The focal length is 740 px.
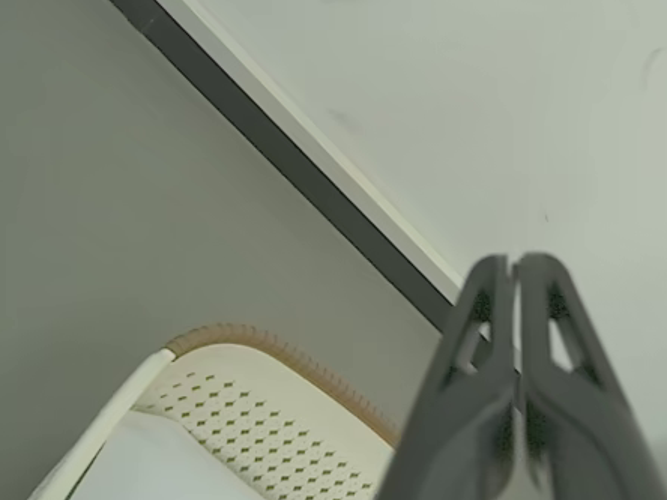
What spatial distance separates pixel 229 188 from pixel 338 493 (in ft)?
1.03

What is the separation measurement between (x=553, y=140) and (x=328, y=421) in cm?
32.2

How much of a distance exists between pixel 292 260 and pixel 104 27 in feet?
0.90

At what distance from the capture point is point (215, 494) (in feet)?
1.69

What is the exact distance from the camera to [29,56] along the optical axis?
0.65m

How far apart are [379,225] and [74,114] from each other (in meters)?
0.29

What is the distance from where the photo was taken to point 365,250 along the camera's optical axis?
2.605 ft

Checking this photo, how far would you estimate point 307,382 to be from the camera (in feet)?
1.61

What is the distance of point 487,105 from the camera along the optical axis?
64.7 centimetres

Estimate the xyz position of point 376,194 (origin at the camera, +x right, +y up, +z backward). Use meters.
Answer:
(0.045, 0.056, -0.748)

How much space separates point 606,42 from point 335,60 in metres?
0.25

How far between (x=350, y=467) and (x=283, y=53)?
0.38 m

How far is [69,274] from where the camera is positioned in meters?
0.59

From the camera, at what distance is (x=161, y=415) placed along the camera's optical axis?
1.723 ft

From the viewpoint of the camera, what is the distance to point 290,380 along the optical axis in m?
0.49

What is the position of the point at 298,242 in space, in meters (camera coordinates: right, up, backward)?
(-0.031, 0.008, -0.752)

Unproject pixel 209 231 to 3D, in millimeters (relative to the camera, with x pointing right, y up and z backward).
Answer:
(-105, 17, -690)

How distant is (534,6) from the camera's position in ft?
1.90
